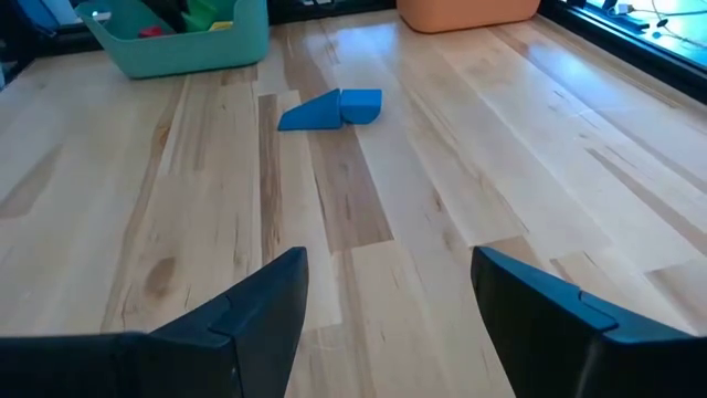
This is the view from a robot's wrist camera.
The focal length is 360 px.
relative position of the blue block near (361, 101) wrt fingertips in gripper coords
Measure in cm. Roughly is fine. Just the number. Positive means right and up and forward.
(-1, +3, +24)
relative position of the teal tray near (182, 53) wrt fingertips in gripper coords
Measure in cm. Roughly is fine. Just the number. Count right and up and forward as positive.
(-22, +7, +36)
